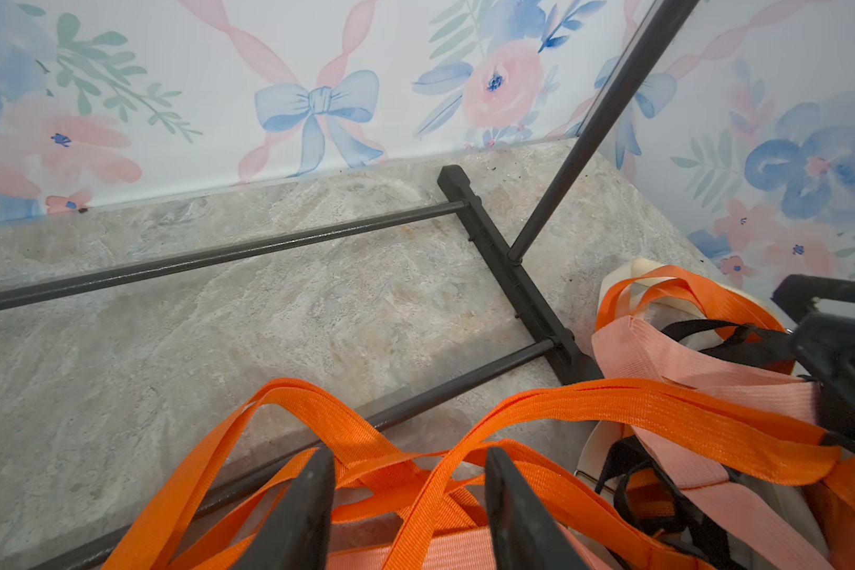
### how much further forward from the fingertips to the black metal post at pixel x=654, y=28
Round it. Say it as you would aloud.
twenty centimetres

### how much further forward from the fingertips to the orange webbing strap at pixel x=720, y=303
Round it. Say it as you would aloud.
twenty-five centimetres

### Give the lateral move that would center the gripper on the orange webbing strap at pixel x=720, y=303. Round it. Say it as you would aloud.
right by thirty-three centimetres

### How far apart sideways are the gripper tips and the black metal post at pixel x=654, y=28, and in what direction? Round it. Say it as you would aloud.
right by sixteen centimetres

